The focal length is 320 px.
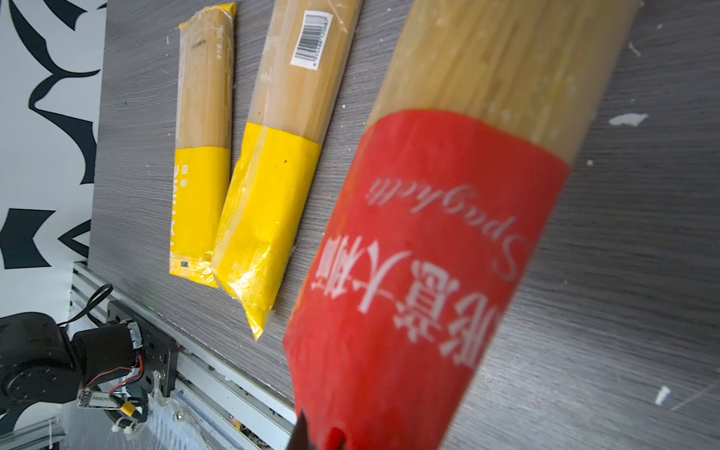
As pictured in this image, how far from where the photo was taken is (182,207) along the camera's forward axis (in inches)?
12.50

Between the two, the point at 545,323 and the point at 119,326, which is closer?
the point at 545,323

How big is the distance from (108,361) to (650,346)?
19.48 inches

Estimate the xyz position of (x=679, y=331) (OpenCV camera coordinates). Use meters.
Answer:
(0.135, 0.042, 0.141)

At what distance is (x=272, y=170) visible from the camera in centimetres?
24.3

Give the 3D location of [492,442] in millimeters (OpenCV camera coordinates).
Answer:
(73, 112, 181)

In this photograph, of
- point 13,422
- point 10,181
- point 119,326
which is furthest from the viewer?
point 13,422

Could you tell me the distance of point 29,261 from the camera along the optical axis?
21.85 inches

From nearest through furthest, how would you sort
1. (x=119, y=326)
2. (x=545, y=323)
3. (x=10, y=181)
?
(x=545, y=323)
(x=119, y=326)
(x=10, y=181)

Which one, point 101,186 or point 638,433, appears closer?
point 638,433

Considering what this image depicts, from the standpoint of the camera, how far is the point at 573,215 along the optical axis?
161mm

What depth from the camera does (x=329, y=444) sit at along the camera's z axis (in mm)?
63

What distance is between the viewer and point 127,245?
1.534 ft

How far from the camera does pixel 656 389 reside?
0.474 ft

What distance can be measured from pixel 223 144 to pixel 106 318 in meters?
0.360

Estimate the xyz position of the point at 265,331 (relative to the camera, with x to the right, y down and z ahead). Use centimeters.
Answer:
(-8.6, 9.0, 29.0)

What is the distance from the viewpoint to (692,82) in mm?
138

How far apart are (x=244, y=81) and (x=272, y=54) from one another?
0.086m

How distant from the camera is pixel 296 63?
0.232 meters

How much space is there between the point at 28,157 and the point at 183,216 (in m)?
0.466

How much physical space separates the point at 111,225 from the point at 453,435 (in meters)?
0.562

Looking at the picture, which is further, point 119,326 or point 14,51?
point 14,51

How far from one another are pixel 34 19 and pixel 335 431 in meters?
0.800
